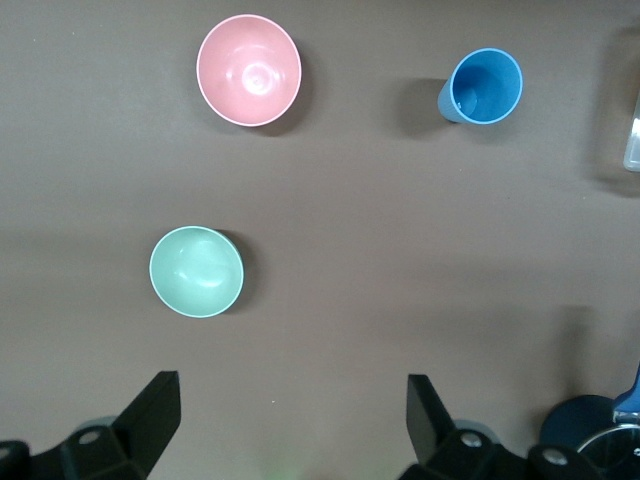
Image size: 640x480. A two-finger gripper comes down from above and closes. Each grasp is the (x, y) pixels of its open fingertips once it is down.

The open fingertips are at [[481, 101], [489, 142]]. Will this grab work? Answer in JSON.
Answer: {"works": true}

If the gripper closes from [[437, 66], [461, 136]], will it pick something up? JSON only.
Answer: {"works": false, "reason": "off_balance"}

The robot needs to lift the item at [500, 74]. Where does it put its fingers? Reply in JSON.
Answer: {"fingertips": [[443, 75], [496, 124]]}

